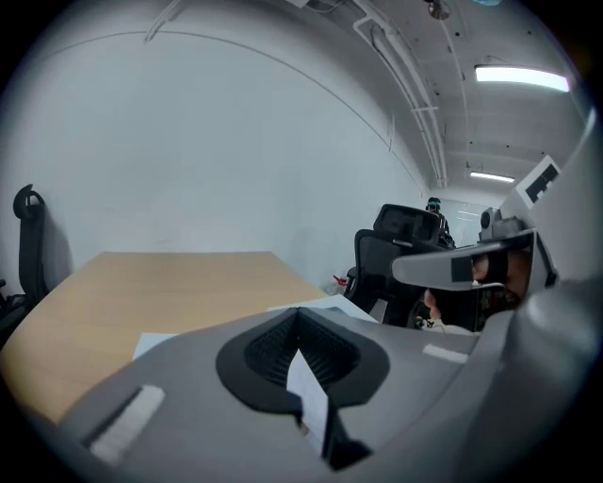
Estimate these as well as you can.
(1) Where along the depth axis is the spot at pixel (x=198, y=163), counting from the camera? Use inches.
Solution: Approx. 22.4 inches.
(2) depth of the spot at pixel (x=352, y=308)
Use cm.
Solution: Approx. 35.5 centimetres.
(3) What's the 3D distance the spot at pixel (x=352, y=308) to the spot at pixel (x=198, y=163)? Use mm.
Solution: Approx. 889 millimetres.
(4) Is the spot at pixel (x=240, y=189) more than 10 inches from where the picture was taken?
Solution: Yes.
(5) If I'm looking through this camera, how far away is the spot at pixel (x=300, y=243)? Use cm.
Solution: Approx. 105.3 centimetres.
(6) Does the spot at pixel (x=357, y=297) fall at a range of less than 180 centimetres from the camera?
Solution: Yes.
